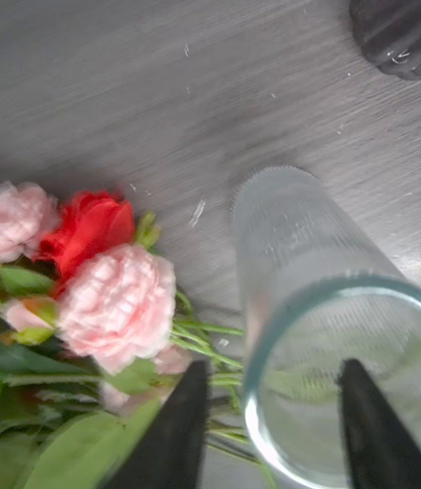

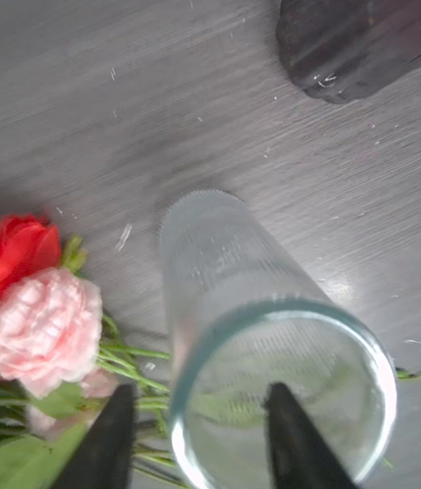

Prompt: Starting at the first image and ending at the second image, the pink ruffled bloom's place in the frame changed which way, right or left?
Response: left

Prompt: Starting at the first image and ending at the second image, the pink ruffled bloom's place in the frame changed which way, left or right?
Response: left

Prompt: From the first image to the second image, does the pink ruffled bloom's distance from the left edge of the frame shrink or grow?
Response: shrink

